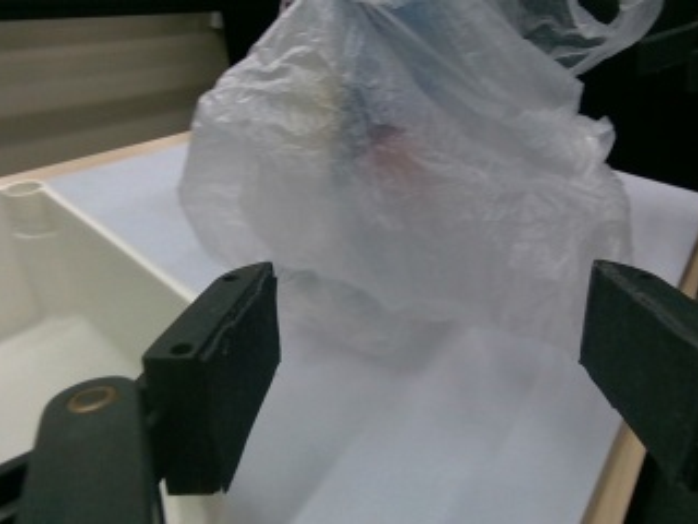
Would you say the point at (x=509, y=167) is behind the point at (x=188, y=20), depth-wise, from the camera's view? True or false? false
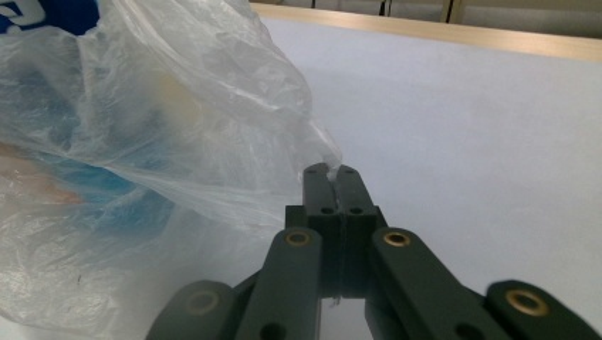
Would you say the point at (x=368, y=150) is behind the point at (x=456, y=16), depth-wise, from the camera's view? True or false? false
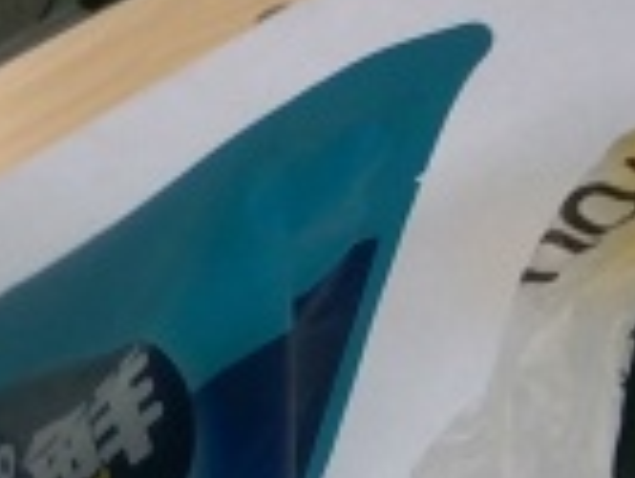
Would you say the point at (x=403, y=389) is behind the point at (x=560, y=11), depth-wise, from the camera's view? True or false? false
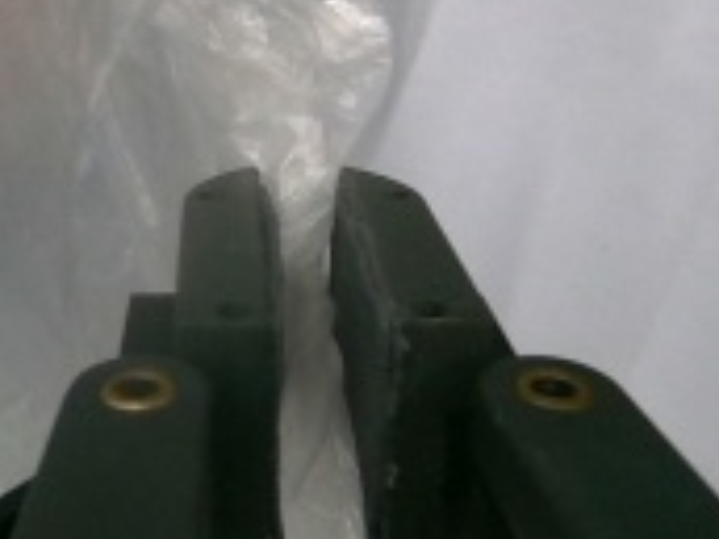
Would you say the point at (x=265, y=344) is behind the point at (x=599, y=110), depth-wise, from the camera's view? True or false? false
